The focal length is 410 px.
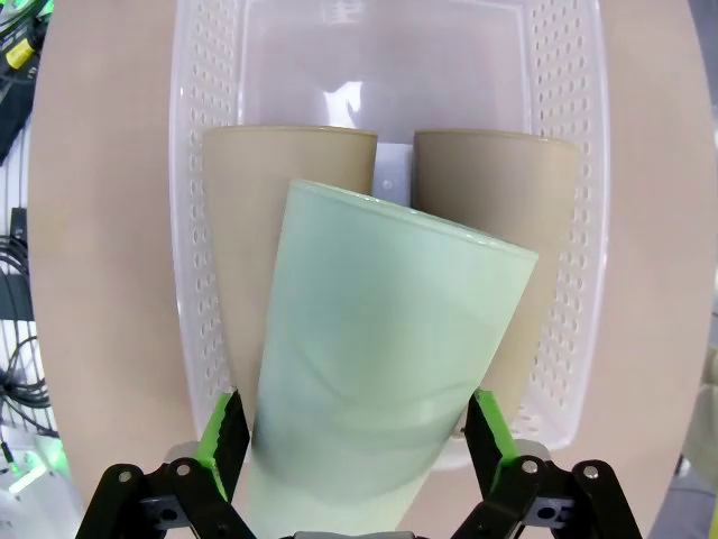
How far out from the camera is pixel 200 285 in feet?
0.629

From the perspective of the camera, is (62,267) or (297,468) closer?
(297,468)

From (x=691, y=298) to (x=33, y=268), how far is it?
55.8cm

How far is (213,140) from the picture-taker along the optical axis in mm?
160

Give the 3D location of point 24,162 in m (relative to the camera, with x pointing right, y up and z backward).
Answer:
(-0.431, 0.154, -0.376)

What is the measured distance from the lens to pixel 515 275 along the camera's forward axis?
0.109 m

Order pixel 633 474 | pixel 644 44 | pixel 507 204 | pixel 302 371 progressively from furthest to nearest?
pixel 633 474 → pixel 644 44 → pixel 507 204 → pixel 302 371

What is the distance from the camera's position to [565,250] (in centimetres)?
20.6

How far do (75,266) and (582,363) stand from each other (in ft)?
1.131

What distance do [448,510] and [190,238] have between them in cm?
28.1

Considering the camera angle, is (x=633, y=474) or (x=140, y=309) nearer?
(x=140, y=309)

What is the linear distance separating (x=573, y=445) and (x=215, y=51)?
0.384 m

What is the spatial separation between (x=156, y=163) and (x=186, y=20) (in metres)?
0.118

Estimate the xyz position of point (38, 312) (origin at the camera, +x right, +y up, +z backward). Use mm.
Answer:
(-266, -25, -261)

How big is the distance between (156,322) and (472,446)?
0.230 m

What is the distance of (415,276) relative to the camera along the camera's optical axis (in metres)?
0.101

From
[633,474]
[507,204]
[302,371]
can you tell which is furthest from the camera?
[633,474]

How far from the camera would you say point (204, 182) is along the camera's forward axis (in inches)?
7.19

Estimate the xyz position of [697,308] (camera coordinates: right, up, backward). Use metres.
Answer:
(0.301, -0.023, -0.271)

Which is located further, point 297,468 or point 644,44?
point 644,44

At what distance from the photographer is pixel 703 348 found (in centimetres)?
27.7

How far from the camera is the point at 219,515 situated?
76 millimetres

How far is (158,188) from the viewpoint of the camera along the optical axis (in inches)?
9.82
